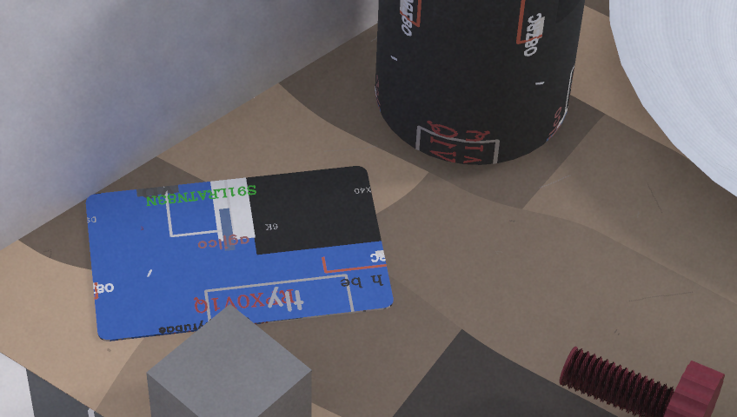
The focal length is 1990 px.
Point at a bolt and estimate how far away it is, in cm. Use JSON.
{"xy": [640, 391], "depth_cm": 54.0}
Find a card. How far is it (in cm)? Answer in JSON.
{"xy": [235, 252], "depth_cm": 58.9}
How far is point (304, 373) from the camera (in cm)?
52.6
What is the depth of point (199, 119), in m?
0.615
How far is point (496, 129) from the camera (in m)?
0.593
